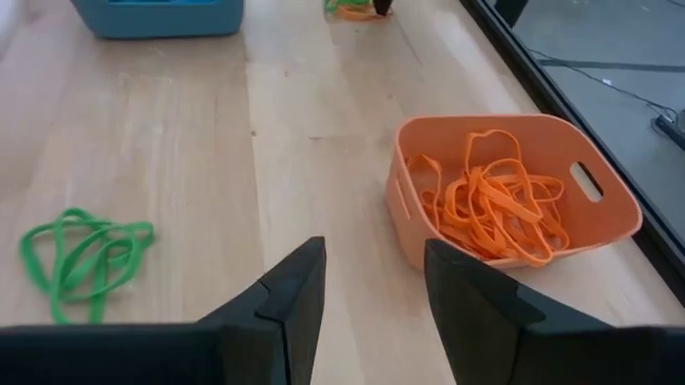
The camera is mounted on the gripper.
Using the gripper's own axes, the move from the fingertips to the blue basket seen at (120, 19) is 20.2 centimeters left, 9.1 centimeters up and 23.0 centimeters forward.
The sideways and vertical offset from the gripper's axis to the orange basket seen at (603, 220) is 16.8 centimeters right and 4.6 centimeters down.
